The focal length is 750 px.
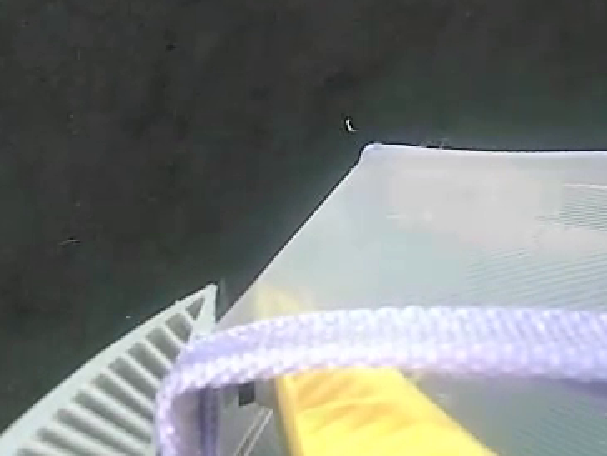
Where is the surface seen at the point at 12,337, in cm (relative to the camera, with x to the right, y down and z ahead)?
(-10.4, 3.9, 27.4)

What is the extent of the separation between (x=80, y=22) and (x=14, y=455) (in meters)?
0.21

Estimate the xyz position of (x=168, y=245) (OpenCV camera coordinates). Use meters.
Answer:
(-0.050, 0.006, 0.279)

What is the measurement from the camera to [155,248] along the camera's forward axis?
278mm

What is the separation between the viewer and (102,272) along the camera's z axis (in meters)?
0.28

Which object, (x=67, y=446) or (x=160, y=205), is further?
(x=160, y=205)

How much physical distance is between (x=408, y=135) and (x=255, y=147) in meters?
0.06

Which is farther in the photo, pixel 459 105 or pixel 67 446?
pixel 459 105

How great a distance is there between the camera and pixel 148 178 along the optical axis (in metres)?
0.28

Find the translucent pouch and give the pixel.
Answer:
[594, 255]

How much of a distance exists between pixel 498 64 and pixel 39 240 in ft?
0.60

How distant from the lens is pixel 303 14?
28.2cm

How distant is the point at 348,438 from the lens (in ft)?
0.32

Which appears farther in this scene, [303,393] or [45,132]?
[45,132]

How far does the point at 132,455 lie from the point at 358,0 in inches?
8.73

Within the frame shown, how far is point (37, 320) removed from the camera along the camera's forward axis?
10.81 inches

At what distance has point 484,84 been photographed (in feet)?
0.93

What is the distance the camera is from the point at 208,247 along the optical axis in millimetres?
279
